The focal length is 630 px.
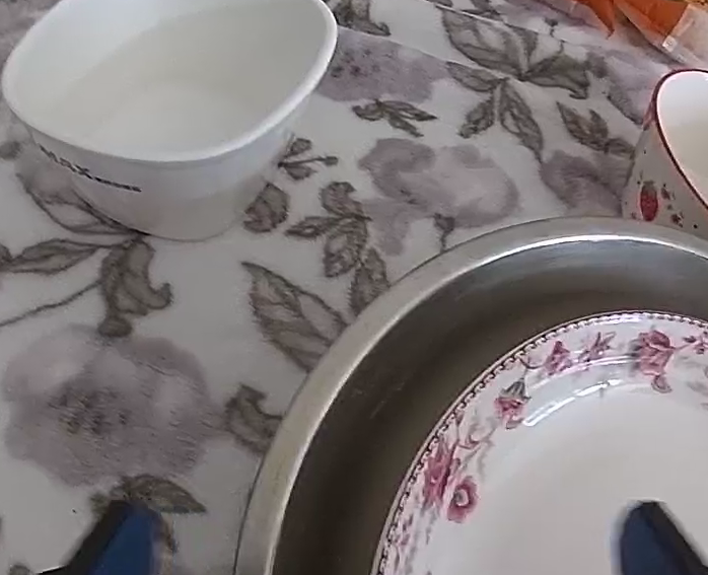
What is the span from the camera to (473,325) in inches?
6.61

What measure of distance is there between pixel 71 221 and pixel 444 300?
0.153 meters

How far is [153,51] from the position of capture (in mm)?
251

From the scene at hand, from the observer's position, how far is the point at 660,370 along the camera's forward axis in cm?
17.8

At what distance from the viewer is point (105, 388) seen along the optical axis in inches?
7.76

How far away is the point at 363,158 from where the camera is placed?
0.863ft

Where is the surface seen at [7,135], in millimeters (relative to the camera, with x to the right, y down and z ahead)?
(-157, -71, 245)

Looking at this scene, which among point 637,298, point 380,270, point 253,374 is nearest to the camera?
point 637,298

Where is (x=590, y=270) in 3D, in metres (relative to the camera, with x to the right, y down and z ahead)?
(0.073, -0.006, 0.182)

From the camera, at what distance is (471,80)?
287 mm

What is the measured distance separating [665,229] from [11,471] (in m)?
0.231

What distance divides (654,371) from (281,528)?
0.408 feet

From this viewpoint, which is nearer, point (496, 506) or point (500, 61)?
point (496, 506)

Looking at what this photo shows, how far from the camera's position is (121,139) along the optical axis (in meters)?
0.249

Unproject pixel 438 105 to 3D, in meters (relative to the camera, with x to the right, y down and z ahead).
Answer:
(0.039, -0.087, 0.286)

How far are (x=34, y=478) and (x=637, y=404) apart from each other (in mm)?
196

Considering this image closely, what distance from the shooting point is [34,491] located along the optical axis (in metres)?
0.175

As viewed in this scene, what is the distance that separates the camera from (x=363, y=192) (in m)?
0.253

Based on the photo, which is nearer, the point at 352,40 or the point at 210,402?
the point at 210,402

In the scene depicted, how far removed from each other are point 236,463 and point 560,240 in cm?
12.2

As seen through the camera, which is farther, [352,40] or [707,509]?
[352,40]

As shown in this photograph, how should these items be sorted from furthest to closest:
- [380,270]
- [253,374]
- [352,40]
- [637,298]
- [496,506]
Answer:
[352,40] → [380,270] → [253,374] → [637,298] → [496,506]

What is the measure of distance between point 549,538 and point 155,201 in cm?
16.2
